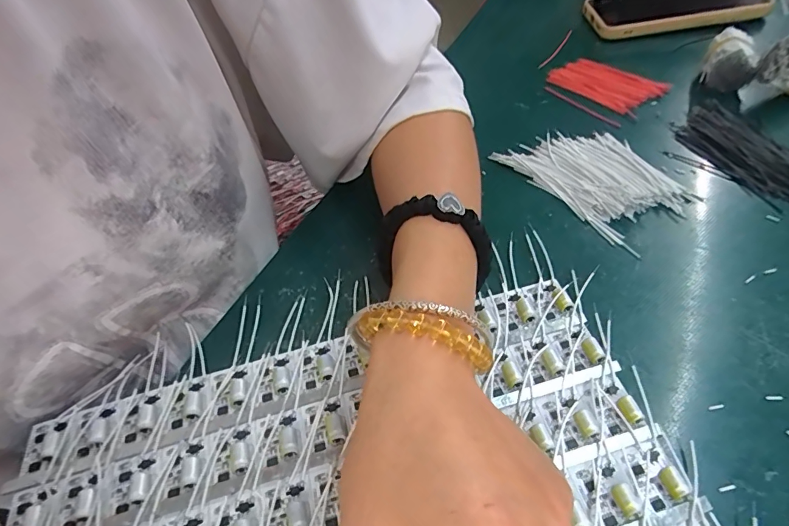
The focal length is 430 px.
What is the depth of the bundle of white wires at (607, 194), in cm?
30.8
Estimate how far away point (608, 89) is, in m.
0.38
